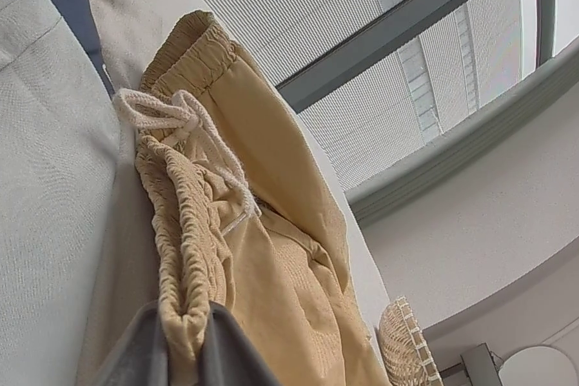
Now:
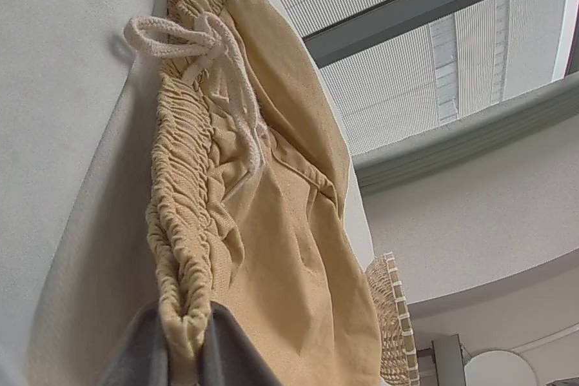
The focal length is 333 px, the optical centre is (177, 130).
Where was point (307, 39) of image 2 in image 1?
[282, 89]
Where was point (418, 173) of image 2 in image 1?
[413, 192]
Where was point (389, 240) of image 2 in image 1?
[397, 267]
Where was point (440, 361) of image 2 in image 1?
[473, 374]
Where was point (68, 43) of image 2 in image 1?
[29, 243]
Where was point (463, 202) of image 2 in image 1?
[463, 211]
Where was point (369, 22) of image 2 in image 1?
[338, 58]
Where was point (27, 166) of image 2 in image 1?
out of view
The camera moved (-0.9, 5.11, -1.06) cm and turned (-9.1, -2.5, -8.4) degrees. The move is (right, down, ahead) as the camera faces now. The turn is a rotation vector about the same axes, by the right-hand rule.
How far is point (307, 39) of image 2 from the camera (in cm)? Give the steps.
Match in image 1: (282, 89)
Lens distortion: too large to triangulate
Depth ≈ 145.1 cm
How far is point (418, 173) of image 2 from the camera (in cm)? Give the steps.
Match in image 1: (413, 192)
Lens distortion: too large to triangulate
Depth ≈ 177.5 cm
